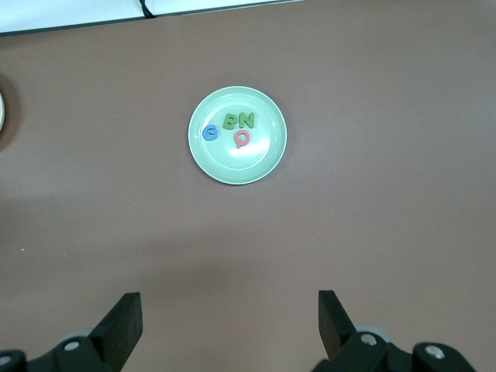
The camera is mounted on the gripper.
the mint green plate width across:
0.20 m
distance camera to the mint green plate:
0.62 m
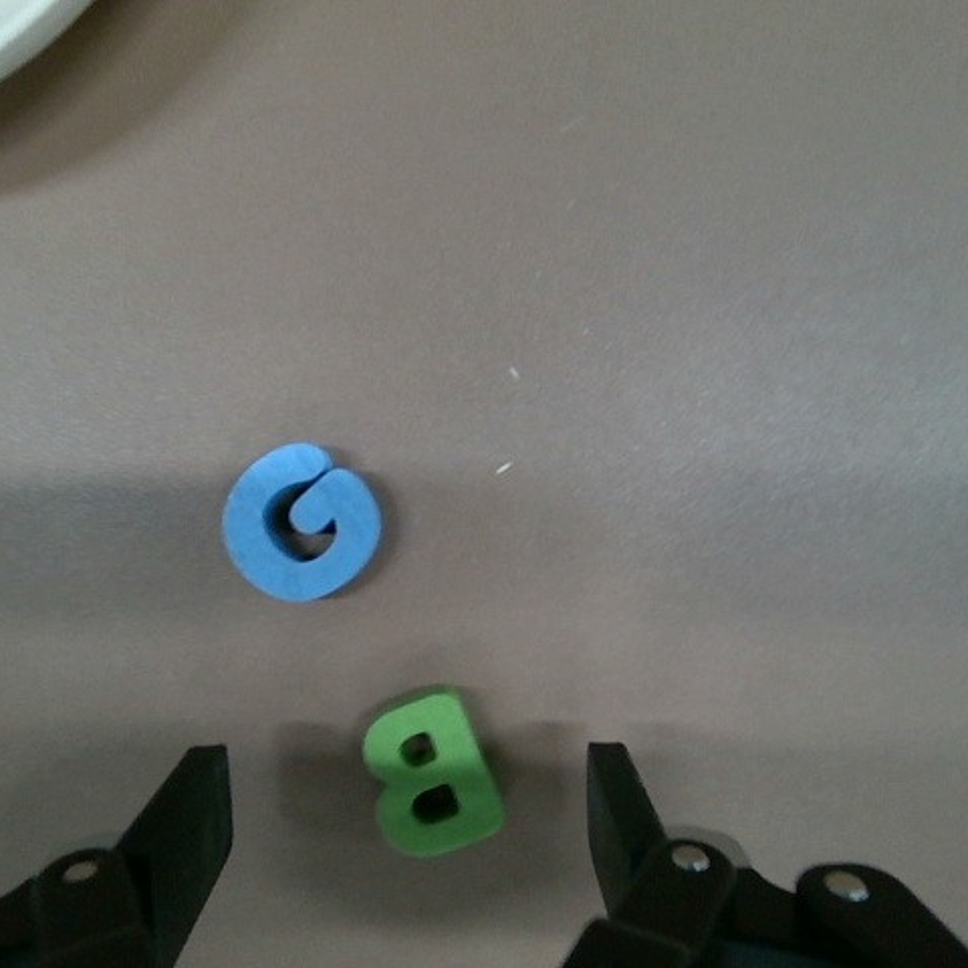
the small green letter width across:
0.02 m
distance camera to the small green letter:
0.17 m
